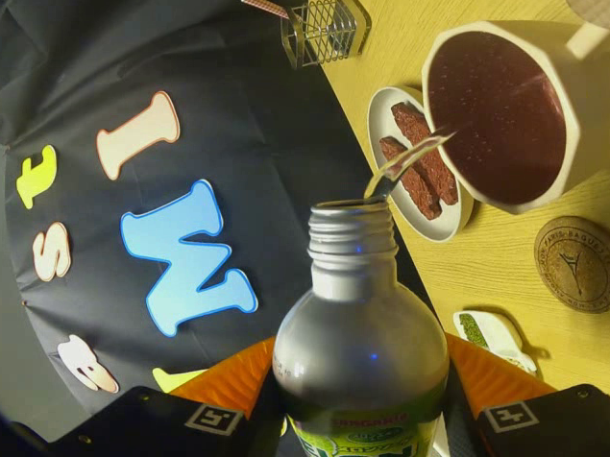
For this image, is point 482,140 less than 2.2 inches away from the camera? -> no
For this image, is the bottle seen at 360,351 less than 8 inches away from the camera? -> yes
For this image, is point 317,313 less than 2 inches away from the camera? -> no
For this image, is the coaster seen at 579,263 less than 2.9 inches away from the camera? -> no
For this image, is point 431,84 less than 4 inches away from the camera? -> no
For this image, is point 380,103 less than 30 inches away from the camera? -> yes
